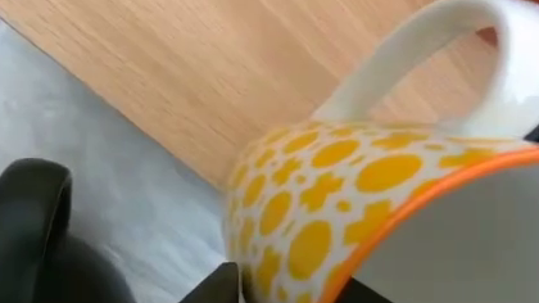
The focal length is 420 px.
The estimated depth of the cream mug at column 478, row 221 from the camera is 12 centimetres.
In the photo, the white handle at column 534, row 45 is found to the right of the gripper.
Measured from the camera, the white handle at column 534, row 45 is 9 centimetres away.
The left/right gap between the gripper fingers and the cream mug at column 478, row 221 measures 6 centimetres right.
